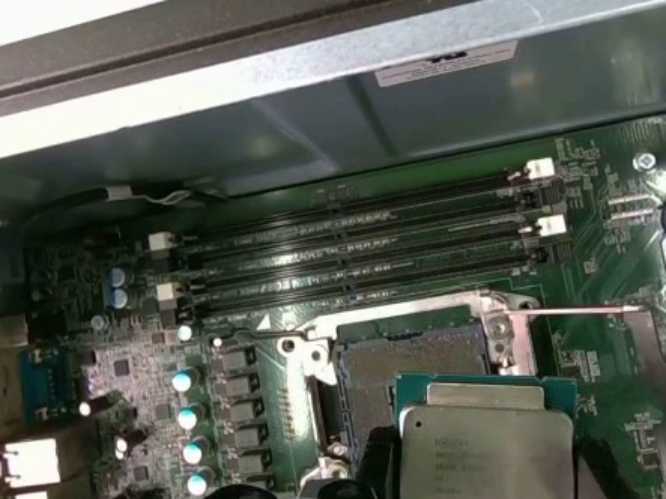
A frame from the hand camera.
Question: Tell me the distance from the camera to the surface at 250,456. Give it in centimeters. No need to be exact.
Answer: Estimated at 23 centimeters.

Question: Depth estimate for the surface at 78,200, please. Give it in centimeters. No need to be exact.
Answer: Maybe 20 centimeters.

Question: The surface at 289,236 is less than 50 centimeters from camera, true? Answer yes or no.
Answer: yes

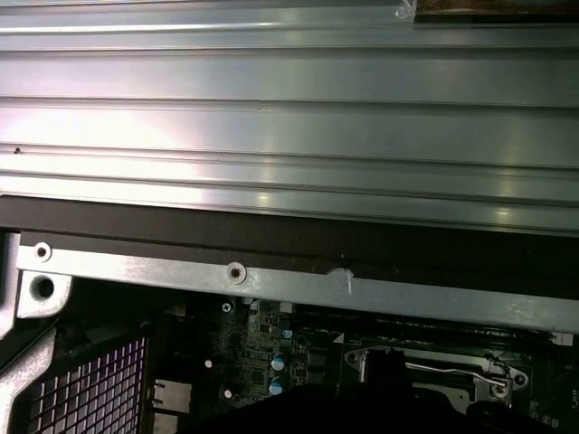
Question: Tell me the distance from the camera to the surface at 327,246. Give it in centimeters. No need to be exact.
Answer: Estimated at 7 centimeters.

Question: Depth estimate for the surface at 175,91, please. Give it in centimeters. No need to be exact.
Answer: Maybe 26 centimeters.

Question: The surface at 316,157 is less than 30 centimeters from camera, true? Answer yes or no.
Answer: yes

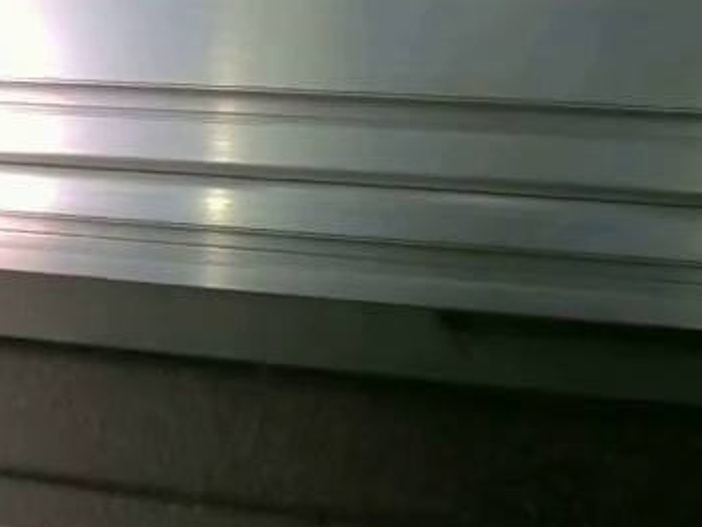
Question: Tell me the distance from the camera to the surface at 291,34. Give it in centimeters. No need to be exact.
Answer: Estimated at 21 centimeters.

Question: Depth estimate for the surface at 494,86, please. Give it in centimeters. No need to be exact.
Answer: Maybe 21 centimeters.

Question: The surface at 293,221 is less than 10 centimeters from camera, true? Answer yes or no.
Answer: no

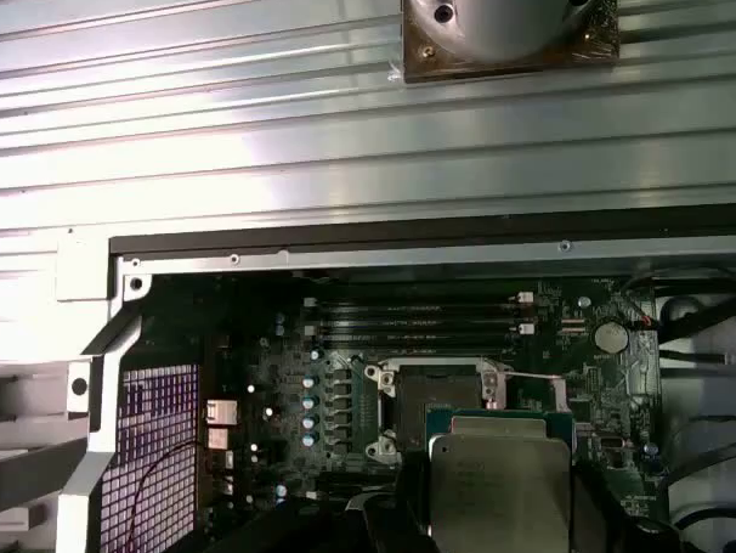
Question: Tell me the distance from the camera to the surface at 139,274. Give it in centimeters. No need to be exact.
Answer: Estimated at 22 centimeters.

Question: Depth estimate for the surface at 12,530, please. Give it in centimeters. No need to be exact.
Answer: Maybe 38 centimeters.

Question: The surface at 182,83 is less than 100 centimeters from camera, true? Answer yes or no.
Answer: yes

